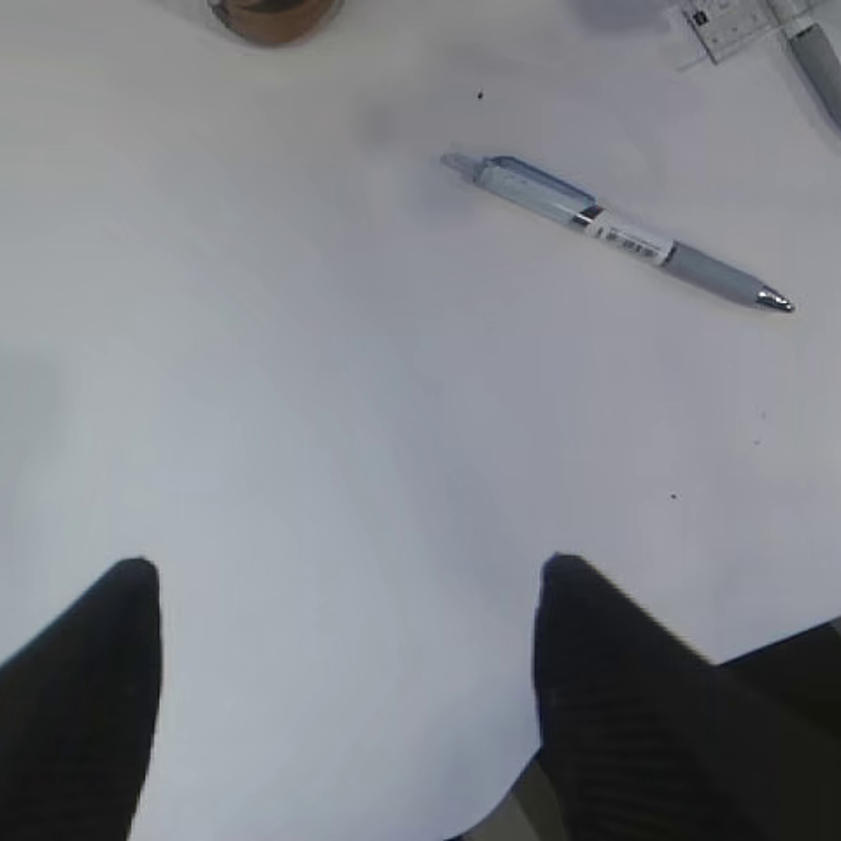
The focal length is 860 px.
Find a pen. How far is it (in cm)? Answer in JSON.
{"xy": [512, 179], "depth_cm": 34.6}
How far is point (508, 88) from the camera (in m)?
0.355
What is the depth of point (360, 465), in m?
0.351
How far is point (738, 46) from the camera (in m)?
0.355
